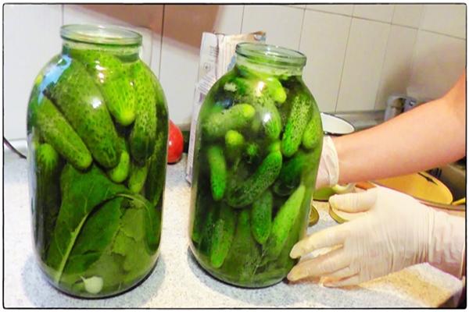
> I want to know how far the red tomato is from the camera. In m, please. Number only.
0.927
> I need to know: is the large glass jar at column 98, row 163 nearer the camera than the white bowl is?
Yes.
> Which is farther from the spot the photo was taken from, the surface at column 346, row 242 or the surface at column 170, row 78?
surface at column 170, row 78
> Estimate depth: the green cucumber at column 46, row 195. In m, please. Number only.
0.609
